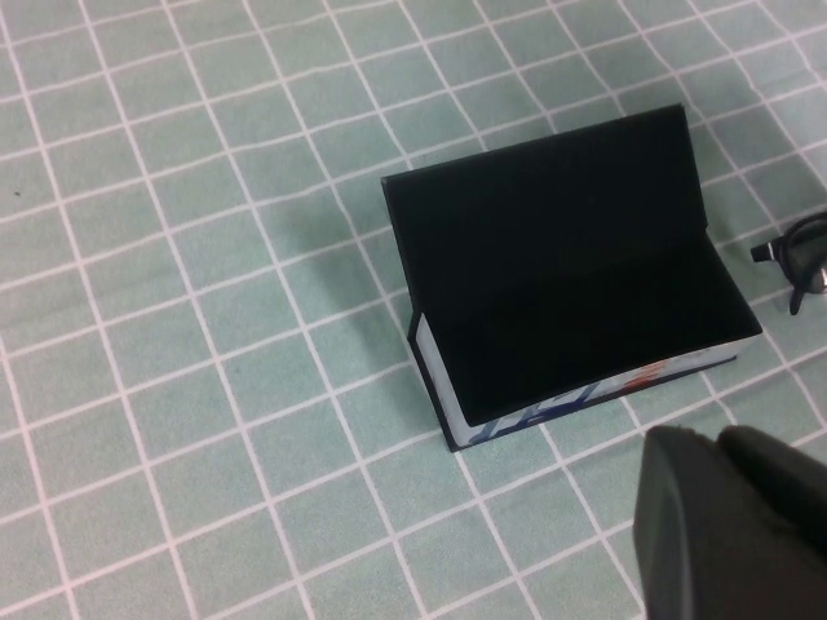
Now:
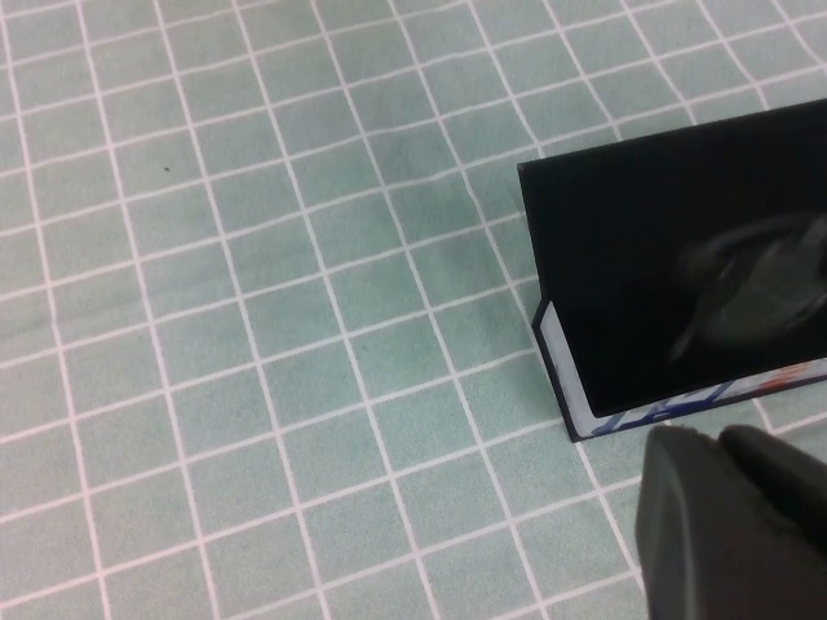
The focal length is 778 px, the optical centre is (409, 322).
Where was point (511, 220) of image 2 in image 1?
[383, 233]
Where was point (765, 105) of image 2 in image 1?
[622, 112]
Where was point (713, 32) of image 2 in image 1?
[571, 43]
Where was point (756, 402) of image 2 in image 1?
[624, 400]
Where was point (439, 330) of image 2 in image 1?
[315, 347]
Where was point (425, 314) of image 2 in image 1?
[300, 332]
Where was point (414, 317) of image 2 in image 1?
[288, 335]
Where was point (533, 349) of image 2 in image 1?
[409, 361]
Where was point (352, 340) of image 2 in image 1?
[224, 363]
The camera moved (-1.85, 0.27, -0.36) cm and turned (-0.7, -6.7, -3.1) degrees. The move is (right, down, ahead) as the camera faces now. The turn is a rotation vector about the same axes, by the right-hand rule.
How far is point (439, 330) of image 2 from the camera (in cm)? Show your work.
In image 1: (315, 347)
Lens distortion: small
With the camera's turn undone = (315, 347) rotated by (0.7, 6.7, 3.1) degrees = (405, 335)
Disparity in x = 405 - 439 = -34 px
Pixels from centre = 405 - 409 = -4 px
Depth = (focal length * move right - pixels from centre * move ahead) / disparity = (778 * (-1.85) - (-4) * (-0.36)) / (-34) = (-1439.3 - 1.44) / (-34) = -1440.74 / (-34) = 42.4 cm
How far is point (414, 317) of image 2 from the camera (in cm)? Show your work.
In image 1: (288, 335)
Lens distortion: small
With the camera's turn undone = (288, 335) rotated by (0.7, 6.7, 3.1) degrees = (380, 321)
Disparity in x = 380 - 414 = -34 px
Pixels from centre = 380 - 409 = -29 px
Depth = (focal length * move right - pixels from centre * move ahead) / disparity = (778 * (-1.85) - (-29) * (-0.36)) / (-34) = (-1439.3 - 10.44) / (-34) = -1449.74 / (-34) = 42.6 cm
